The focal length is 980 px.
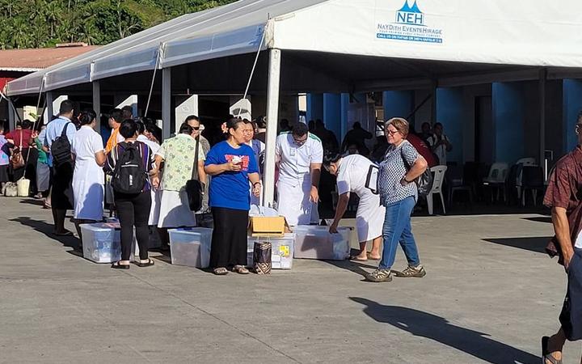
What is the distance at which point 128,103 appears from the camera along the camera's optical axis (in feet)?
70.9

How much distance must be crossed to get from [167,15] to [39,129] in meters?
37.5

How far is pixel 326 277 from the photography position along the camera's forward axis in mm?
10164

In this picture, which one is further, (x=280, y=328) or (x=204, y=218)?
(x=204, y=218)

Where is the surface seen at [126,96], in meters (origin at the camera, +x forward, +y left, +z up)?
(22.62, 3.79, 1.96)

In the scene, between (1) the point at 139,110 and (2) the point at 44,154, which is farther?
(1) the point at 139,110

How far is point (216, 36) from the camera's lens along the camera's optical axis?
12.0m

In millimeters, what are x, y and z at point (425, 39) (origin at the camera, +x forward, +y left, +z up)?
(12016, -1647, 1746)

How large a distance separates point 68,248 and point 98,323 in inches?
189

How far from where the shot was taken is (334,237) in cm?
1130

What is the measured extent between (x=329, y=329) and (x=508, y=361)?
1483 millimetres

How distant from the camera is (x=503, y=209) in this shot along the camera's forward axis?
18.1 metres

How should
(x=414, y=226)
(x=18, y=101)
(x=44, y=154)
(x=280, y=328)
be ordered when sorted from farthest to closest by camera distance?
(x=18, y=101) → (x=44, y=154) → (x=414, y=226) → (x=280, y=328)

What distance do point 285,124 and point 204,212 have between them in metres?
8.03

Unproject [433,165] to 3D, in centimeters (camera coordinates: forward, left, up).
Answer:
(1664, -242, 28)

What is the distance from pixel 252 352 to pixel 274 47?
4.93m

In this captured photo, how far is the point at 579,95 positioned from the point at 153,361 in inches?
596

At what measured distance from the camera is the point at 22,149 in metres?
20.9

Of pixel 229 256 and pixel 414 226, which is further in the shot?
pixel 414 226

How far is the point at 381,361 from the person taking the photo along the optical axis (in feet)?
21.7

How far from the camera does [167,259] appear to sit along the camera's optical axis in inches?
446

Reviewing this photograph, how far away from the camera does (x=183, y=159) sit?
11.0 meters

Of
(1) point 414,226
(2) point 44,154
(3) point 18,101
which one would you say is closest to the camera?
(1) point 414,226
